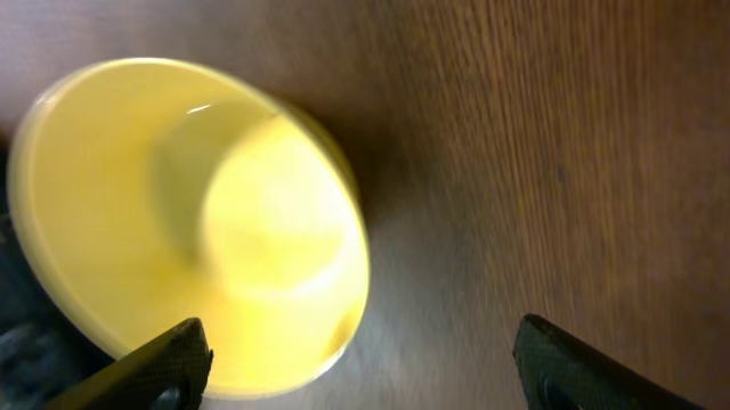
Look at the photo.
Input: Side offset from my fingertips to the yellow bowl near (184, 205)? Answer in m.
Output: left: 0.077
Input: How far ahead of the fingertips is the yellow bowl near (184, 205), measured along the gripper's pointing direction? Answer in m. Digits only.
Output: 0.071
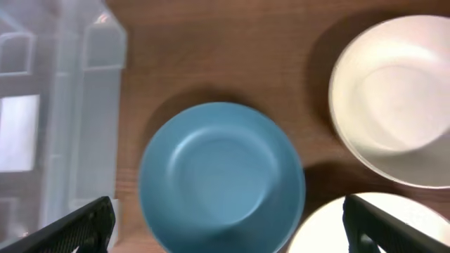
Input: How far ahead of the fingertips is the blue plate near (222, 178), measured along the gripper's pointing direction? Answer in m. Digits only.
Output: 0.190
